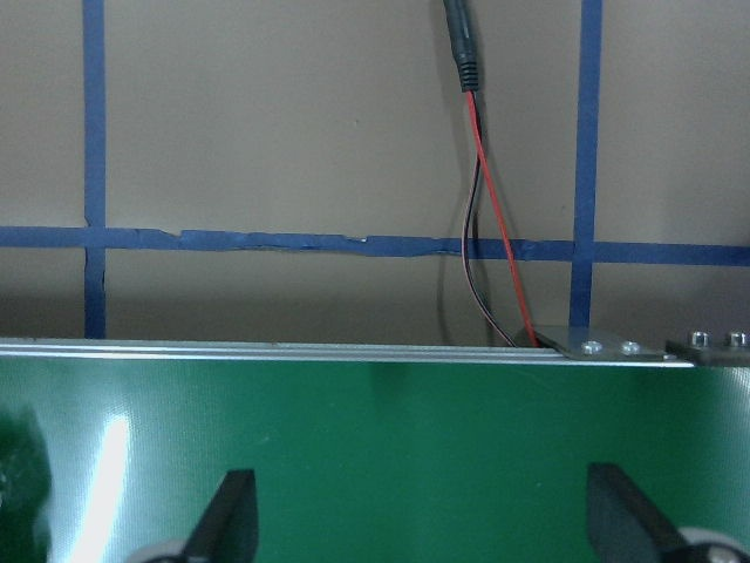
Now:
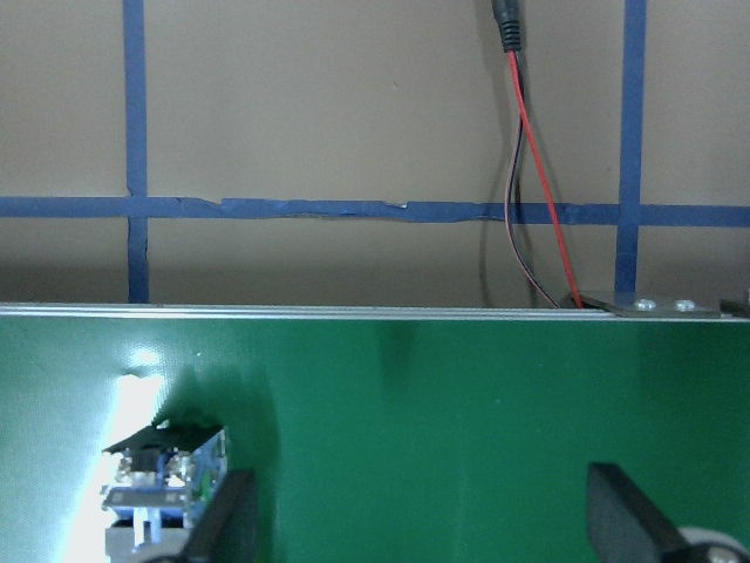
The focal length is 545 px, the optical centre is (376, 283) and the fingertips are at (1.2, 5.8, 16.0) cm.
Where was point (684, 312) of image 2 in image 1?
[629, 355]
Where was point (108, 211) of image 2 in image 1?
[64, 242]
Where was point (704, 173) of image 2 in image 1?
[658, 212]
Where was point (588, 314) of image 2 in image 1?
[544, 356]
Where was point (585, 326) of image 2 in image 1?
[543, 369]
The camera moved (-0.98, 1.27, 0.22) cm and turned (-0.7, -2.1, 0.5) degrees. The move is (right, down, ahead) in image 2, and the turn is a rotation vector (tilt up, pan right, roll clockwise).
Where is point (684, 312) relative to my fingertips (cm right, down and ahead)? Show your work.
Same point in image 1: (629, 355)
Lens distortion: small
Without the rotation = (629, 355) rotated by (0.7, 2.1, -0.5) degrees = (654, 347)
Shift in y = 347 − 312 = 35 px
Pixels from centre = 347 − 283 = 64 px
Depth = (focal length × move down − pixels from centre × move ahead) ÷ shift = (545 × 1.27 − 64 × 0.22) ÷ 35 = (692.15 − 14.08) ÷ 35 = 678.07 ÷ 35 = 19.4 cm
Right of the camera = (x − centre x) × depth ÷ focal length = (684 − 376) × 19.4 ÷ 545 = 11.0 cm
Down from the camera = (y − centre y) × depth ÷ focal length = (312 − 283) × 19.4 ÷ 545 = 1.0 cm
From the fingertips = (right, down, depth) − fingertips = (11.0, 1.0, 19.4) − (1.2, 5.8, 16.0) = (9.8, -4.8, 3.4) cm
Between the fingers? no
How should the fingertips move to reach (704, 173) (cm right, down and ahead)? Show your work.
Same point in image 1: (658, 212)
Lens distortion: small
Without the rotation = (658, 212) rotated by (0.7, 2.1, -0.5) degrees = (684, 201)
Shift in y = 201 − 173 = 28 px
Pixels from centre = 201 − 283 = -82 px
Depth = (focal length × move down − pixels from centre × move ahead) ÷ shift = (545 × 1.27 − (-82) × 0.22) ÷ 28 = (692.15 − (-18.04)) ÷ 28 = 710.19 ÷ 28 = 25.4 cm
Right of the camera = (x − centre x) × depth ÷ focal length = (704 − 376) × 25.4 ÷ 545 = 15.3 cm
Down from the camera = (y − centre y) × depth ÷ focal length = (173 − 283) × 25.4 ÷ 545 = -5.1 cm
From the fingertips = (right, down, depth) − fingertips = (15.3, -5.1, 25.4) − (1.2, 5.8, 16.0) = (14.1, -10.9, 9.4) cm
Between the fingers? no
